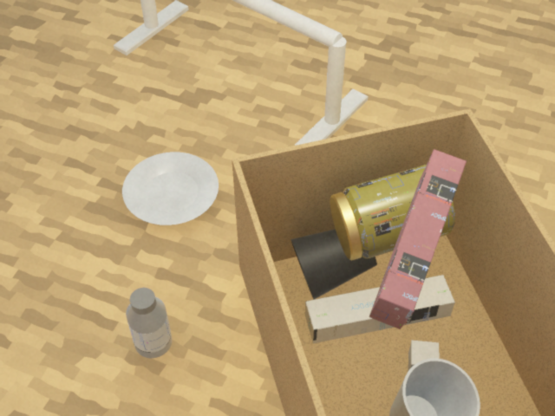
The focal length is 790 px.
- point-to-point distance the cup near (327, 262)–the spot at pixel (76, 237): 37.6 centimetres
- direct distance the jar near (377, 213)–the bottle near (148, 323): 30.1 centimetres
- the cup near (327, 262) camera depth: 97.9 centimetres
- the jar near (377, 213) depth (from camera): 90.8 centimetres
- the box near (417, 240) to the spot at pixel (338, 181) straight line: 21.4 centimetres
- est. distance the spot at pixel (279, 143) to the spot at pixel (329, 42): 18.7 centimetres
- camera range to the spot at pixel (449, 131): 98.3 centimetres
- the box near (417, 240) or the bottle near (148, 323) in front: the box
